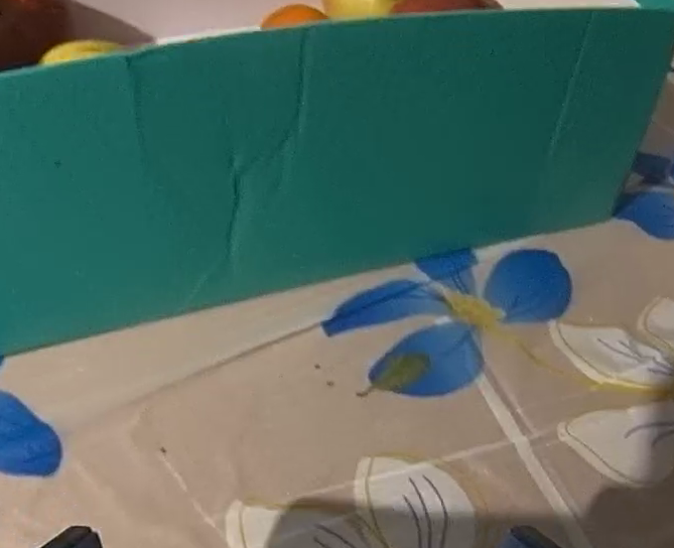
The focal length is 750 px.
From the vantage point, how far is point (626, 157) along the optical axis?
298 millimetres

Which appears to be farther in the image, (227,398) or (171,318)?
(171,318)

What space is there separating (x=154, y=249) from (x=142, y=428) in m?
0.058

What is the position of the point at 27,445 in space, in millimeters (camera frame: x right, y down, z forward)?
(-99, 54, 223)

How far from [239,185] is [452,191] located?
0.272 feet

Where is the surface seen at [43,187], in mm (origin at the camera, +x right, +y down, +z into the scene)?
(-83, -26, 203)

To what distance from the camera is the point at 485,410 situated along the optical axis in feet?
0.821

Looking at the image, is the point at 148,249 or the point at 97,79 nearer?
the point at 97,79

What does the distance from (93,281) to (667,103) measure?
1.132ft

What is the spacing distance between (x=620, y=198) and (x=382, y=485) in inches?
7.65

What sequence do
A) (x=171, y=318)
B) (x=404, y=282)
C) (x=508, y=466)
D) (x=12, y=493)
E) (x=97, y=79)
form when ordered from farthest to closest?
(x=404, y=282) → (x=171, y=318) → (x=508, y=466) → (x=12, y=493) → (x=97, y=79)

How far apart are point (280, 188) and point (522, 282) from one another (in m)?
0.111

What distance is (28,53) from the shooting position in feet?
1.037

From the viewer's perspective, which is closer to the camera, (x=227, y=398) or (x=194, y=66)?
(x=194, y=66)

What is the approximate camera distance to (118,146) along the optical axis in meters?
0.204

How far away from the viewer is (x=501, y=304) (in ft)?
0.932

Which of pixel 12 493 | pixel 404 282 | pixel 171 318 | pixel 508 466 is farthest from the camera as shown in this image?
pixel 404 282

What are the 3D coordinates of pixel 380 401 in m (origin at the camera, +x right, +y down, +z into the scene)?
(0.015, 0.042, 0.249)

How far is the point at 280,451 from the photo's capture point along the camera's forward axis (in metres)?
0.232

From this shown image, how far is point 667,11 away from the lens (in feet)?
0.811

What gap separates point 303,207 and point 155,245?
50 mm

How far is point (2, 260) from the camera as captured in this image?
0.215 metres

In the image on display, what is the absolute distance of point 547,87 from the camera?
0.252m
